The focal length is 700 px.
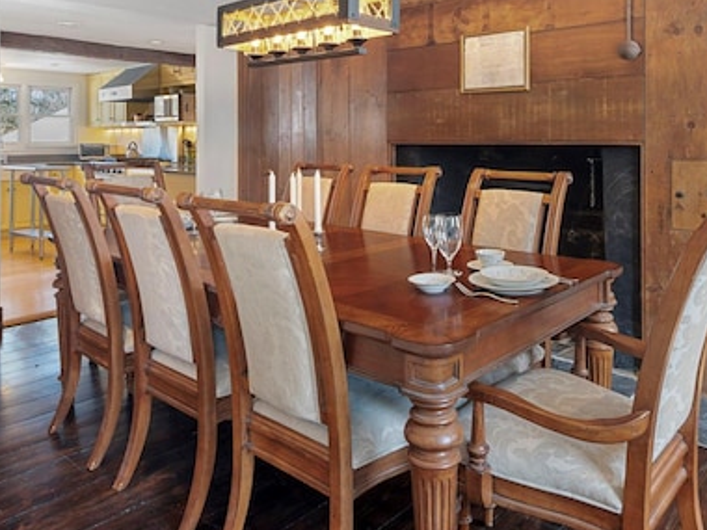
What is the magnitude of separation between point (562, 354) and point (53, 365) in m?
2.74

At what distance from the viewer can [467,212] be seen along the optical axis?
2.99m

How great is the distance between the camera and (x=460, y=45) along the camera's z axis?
3987 mm

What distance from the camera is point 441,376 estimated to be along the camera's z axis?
146cm

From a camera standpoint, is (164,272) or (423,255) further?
(423,255)

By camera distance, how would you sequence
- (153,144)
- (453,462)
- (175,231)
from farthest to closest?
(153,144) > (175,231) > (453,462)

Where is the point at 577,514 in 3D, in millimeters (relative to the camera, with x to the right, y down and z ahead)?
(480, 533, 1476)

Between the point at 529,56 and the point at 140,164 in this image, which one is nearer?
the point at 529,56

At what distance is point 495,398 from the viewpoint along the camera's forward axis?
151 centimetres

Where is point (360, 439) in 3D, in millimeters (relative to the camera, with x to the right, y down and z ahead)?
(17, 421, 1683)

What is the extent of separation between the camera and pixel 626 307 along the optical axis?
3.56 m

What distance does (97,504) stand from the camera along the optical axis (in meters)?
2.28

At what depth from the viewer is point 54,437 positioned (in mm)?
2792

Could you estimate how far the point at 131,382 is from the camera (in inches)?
125

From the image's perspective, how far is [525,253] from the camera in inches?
99.4

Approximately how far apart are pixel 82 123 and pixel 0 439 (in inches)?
333

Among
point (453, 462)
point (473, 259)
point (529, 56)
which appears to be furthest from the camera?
point (529, 56)

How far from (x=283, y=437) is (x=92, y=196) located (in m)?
1.26

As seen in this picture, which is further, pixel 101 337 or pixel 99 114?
pixel 99 114

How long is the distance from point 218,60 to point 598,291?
4041mm

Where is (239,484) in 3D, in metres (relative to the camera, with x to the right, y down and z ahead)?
(-0.31, 0.60, 1.92)

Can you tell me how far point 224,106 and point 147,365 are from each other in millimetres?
3442

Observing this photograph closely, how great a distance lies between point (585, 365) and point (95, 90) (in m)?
9.66
